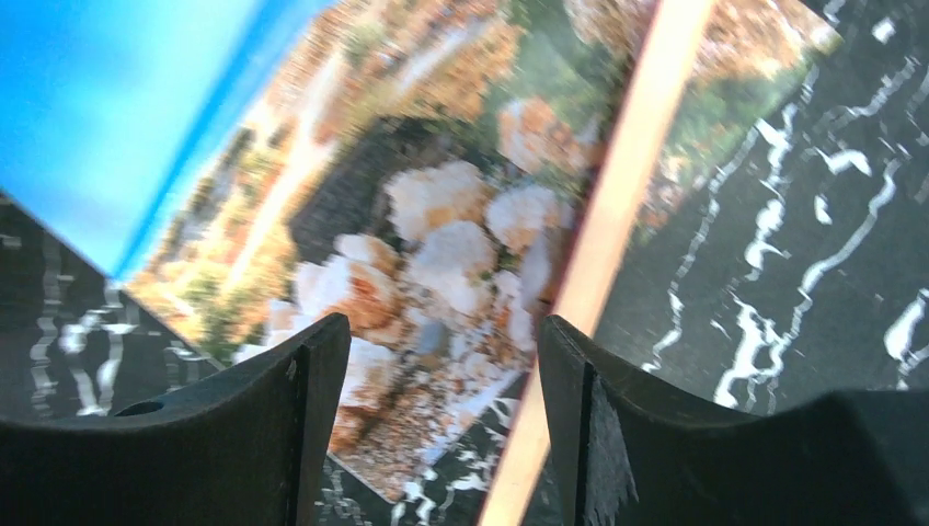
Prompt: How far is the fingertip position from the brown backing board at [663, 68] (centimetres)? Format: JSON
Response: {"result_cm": 13.1}

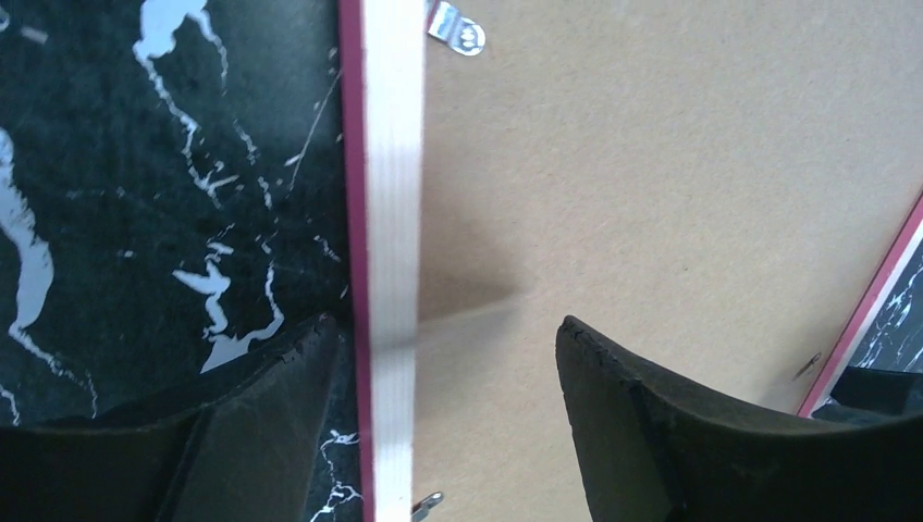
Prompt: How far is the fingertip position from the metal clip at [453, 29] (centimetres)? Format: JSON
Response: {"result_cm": 8.3}

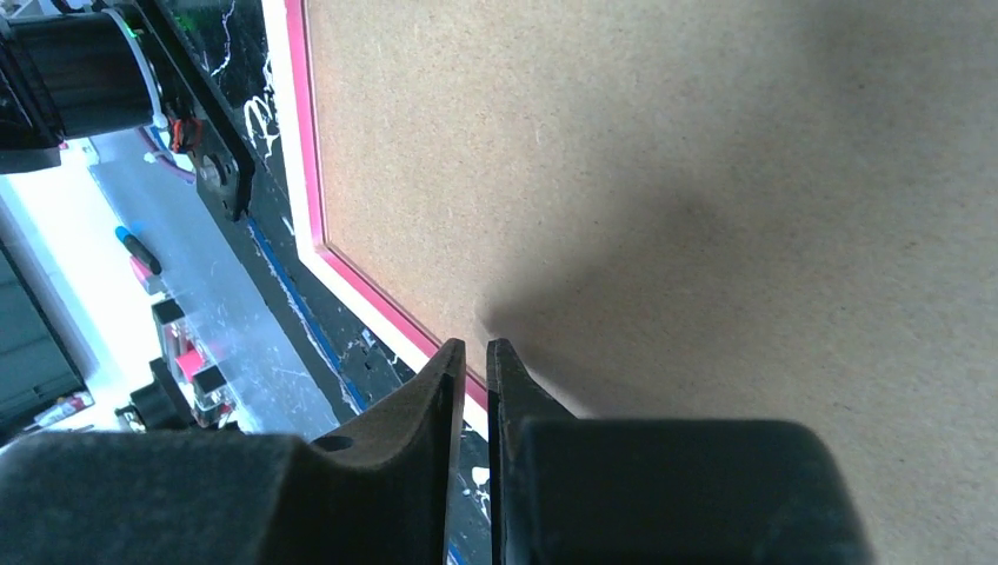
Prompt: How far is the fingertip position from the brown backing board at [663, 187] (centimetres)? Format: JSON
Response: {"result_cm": 7.5}

